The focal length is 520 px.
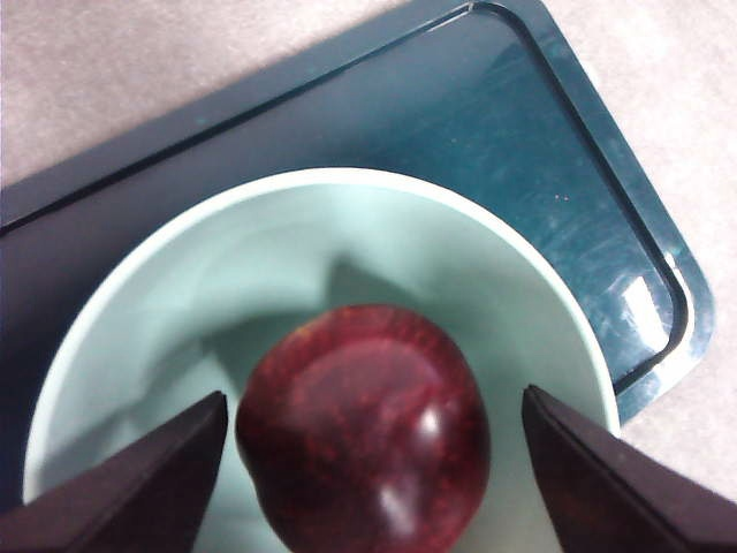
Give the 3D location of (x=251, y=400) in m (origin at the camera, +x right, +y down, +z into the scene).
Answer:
(-0.027, 0.027, 0.115)

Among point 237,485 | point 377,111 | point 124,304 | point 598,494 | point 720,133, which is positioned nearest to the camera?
point 598,494

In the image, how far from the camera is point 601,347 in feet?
0.617

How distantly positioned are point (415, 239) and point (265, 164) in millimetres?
62

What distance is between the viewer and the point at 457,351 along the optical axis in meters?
0.125

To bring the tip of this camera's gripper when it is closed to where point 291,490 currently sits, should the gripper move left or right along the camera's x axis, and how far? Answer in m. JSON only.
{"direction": "left", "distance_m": 0.018}

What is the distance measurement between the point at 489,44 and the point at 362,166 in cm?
7.0

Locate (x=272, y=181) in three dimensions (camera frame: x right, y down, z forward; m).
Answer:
(-0.023, -0.021, 0.114)

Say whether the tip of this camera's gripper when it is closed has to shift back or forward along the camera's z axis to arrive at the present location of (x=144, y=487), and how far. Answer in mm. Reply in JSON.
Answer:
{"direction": "back", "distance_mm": 37}

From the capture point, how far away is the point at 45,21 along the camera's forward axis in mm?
163

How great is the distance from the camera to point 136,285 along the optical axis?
11.0 centimetres

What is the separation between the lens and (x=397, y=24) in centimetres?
18.7

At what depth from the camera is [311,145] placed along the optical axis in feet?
0.572

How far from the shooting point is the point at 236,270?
13.8cm

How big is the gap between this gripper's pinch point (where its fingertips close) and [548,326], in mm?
45

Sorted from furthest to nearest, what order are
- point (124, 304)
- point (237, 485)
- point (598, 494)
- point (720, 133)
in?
point (720, 133), point (237, 485), point (124, 304), point (598, 494)

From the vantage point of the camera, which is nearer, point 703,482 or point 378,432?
point 378,432

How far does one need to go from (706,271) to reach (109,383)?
210 millimetres

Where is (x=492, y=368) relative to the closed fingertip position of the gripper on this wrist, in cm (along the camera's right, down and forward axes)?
(3.2, -0.3, 2.8)

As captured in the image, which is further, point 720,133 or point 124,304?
point 720,133

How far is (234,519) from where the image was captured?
0.491 ft

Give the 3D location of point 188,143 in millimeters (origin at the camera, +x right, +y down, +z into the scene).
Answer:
(-60, -42, 166)

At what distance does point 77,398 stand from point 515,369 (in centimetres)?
10.5

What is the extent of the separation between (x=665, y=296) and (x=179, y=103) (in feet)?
0.603

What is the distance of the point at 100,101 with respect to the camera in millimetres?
163

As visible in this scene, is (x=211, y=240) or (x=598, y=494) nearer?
(x=598, y=494)

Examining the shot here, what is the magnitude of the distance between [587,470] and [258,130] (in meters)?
0.137
